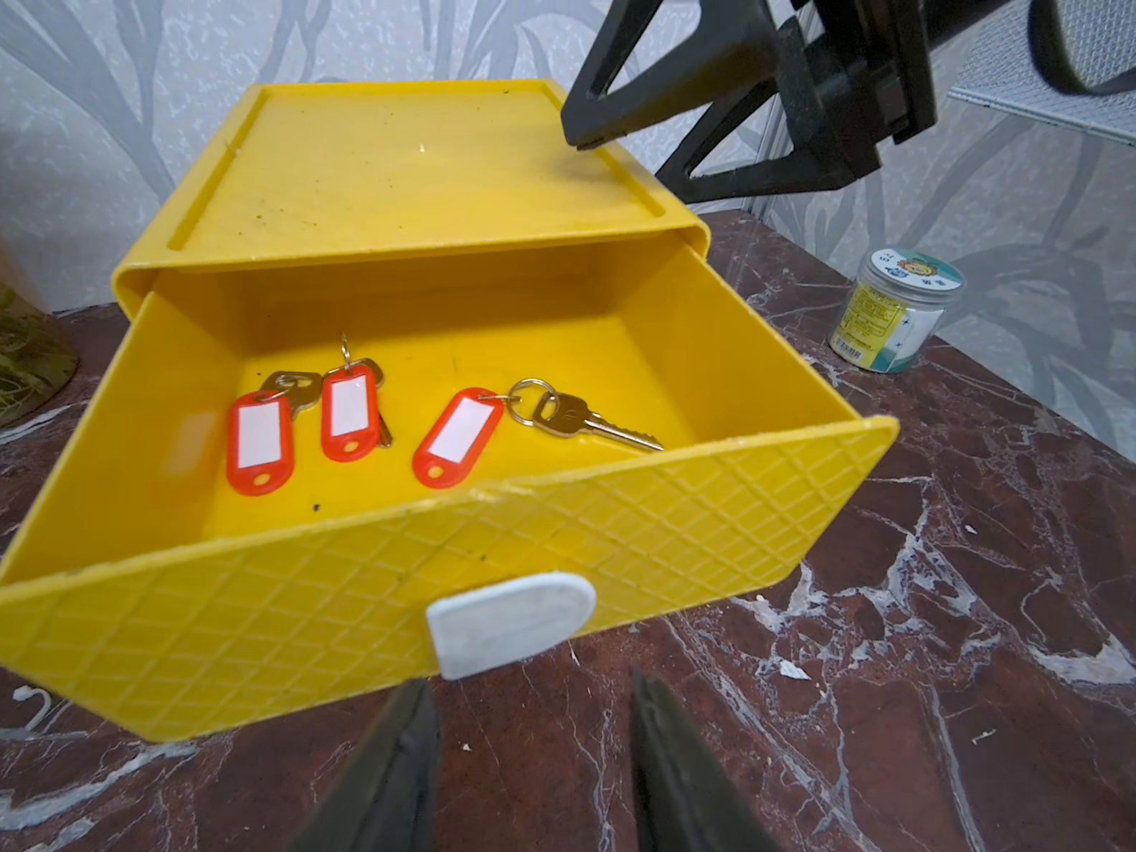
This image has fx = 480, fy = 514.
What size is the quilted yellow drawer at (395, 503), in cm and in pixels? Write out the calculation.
Real size ≈ 22.5 cm
Opposite edges: (231, 728), (643, 167)
Size in the image = √((643 - 231)² + (728 - 167)²) = 696 px
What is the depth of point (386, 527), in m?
0.09
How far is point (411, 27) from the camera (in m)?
0.51
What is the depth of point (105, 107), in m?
0.46
